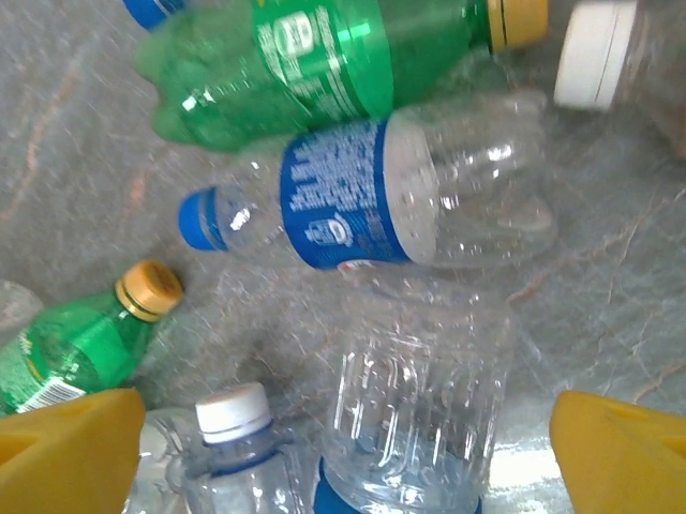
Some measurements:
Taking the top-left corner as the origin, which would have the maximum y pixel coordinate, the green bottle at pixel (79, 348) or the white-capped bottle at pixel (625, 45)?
the green bottle
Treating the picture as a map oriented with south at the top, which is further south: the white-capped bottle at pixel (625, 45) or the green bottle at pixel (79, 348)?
the white-capped bottle
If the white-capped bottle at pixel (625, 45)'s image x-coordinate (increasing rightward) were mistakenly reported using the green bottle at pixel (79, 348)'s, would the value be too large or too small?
too small
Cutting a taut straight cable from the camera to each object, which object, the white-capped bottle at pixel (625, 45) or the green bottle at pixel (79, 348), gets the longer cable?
the green bottle
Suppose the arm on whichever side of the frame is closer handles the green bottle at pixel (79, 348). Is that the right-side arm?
no
